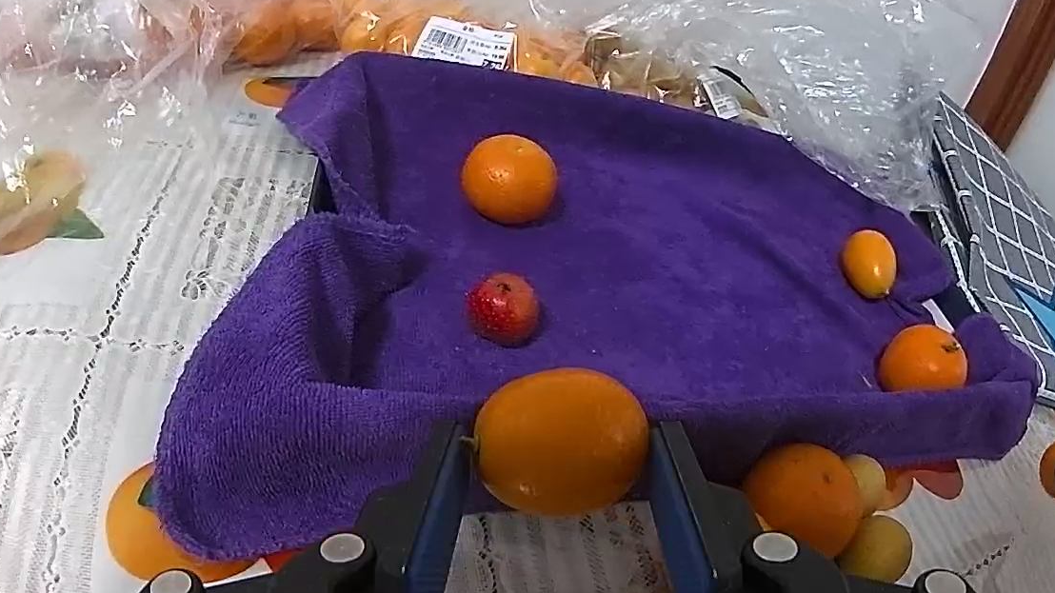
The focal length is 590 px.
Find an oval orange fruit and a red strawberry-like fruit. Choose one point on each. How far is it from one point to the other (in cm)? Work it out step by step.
Oval orange fruit: pixel (562, 465), depth ≈ 10.8 cm
Red strawberry-like fruit: pixel (505, 308), depth ≈ 18.6 cm
Gap across the image ≈ 3.2 cm
Depth gap = 18.6 − 10.8 = 7.8 cm
Distance = √(gap across the image² + depth gap²) = √(3.2² + 7.8²) = 8.4 cm
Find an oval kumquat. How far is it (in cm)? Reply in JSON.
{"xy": [868, 263], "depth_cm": 28.5}
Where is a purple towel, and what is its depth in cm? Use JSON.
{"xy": [662, 237], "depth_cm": 27.3}
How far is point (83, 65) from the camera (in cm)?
19.0
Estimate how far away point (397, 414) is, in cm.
12.9
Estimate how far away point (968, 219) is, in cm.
35.3
